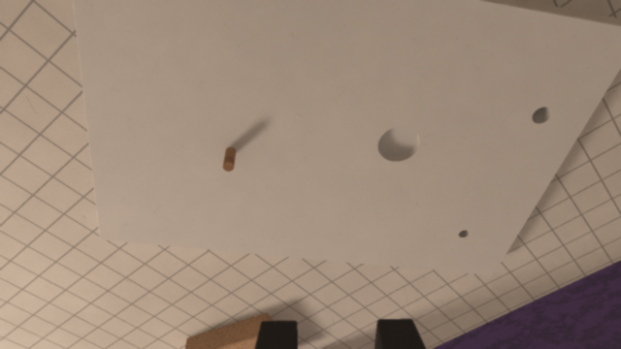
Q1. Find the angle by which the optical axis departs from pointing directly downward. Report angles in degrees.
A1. 37 degrees

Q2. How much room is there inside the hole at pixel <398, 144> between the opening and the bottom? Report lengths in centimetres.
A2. 0.5 cm

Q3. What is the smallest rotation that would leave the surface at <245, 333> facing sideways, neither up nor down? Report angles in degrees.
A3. 1 degree

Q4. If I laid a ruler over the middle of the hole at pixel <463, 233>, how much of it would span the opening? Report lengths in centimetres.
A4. 0.5 cm

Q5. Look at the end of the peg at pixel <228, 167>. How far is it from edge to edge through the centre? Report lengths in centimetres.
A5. 0.5 cm

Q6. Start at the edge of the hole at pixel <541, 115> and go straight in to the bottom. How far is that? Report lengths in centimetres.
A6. 0.7 cm

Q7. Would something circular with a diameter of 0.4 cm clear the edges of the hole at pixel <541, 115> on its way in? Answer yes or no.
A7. yes

